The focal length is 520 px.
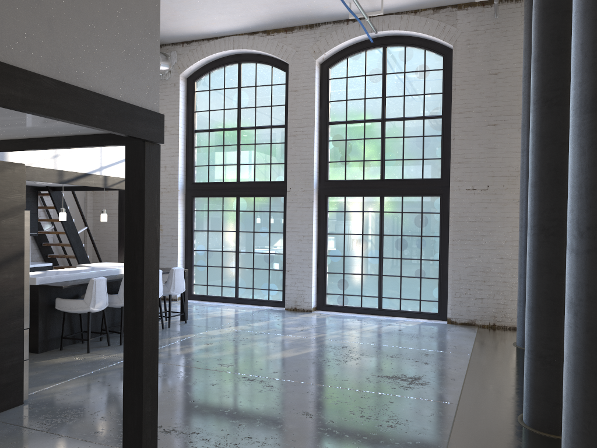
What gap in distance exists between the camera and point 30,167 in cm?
695

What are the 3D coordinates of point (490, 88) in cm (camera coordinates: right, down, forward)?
(317, -238, 856)

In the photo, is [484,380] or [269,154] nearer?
[484,380]

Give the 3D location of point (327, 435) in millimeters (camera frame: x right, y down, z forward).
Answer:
(230, 1622, 4124)

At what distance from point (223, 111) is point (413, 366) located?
22.5 feet

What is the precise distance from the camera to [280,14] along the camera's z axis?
9.28 metres

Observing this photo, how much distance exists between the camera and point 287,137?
32.5ft

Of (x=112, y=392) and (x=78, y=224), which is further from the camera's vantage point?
(x=78, y=224)

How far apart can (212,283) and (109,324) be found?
3.47 metres

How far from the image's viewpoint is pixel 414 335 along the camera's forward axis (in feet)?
25.9

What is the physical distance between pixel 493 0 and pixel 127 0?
23.9 feet

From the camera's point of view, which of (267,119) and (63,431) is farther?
(267,119)

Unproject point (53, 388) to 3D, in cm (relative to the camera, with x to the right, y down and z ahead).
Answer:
(-245, 156, 517)

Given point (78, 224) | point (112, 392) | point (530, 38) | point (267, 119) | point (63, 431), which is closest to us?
point (63, 431)

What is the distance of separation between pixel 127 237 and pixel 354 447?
7.48 feet

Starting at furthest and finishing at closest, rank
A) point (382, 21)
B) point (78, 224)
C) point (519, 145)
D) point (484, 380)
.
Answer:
point (78, 224) > point (382, 21) > point (519, 145) > point (484, 380)

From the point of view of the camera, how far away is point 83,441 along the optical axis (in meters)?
3.95

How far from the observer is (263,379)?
219 inches

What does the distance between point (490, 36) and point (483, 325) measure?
15.7 feet

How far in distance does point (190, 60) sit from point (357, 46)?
349cm

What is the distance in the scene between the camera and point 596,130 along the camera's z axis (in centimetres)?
144

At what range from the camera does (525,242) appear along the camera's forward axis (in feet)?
23.4

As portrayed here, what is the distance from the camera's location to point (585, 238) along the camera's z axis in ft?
4.86
